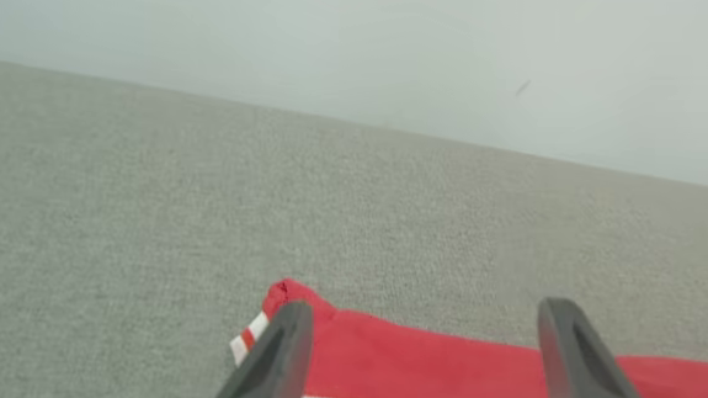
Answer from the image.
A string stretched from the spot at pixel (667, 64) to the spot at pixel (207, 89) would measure 0.44 meters.
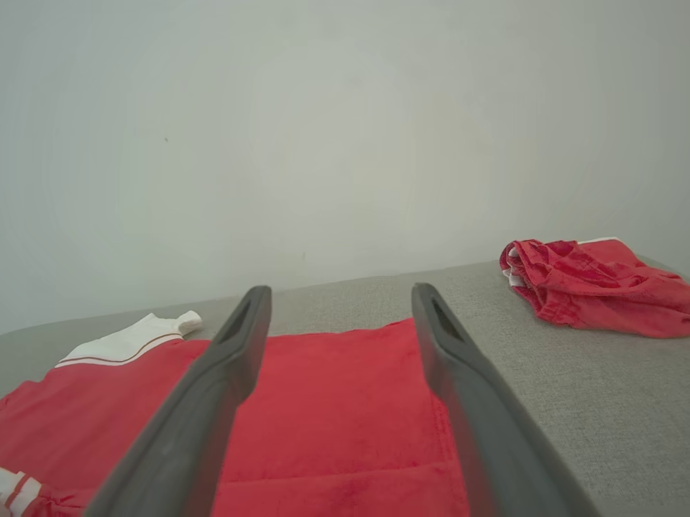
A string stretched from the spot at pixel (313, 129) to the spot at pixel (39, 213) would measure 0.56 meters.
